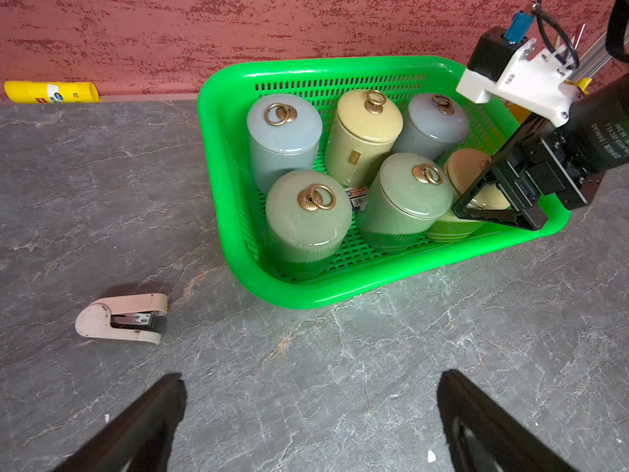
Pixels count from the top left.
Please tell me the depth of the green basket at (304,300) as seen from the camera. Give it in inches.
7.7 in

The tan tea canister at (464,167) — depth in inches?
11.4 in

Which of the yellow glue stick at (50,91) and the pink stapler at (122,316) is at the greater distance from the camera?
the yellow glue stick

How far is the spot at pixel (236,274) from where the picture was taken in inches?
7.7 in

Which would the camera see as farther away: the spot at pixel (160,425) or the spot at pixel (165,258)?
the spot at pixel (165,258)

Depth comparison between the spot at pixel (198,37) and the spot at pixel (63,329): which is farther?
the spot at pixel (198,37)

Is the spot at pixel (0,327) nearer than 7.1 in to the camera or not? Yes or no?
no

